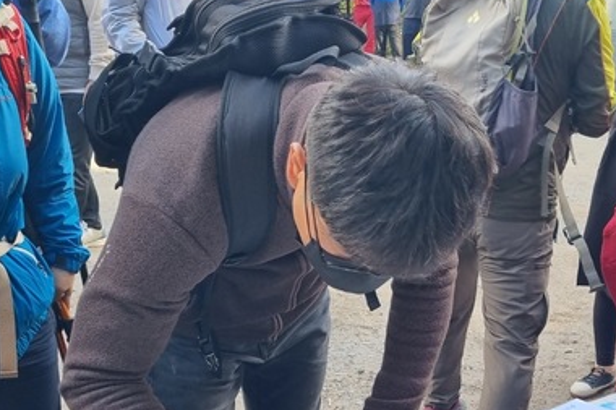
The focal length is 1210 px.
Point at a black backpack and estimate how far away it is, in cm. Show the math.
Location: (242, 75)
Endpoints: (119, 169), (336, 0)
Size in pixels = √((336 − 119)² + (169 − 0)²) = 275 px
Real size ≈ 34.0 cm
Depth = focal length × real size / size in pixels = 1210 × 34.0 / 275 = 149.6 cm
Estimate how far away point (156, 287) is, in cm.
138.1
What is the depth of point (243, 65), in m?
1.476
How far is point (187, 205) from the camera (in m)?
1.383
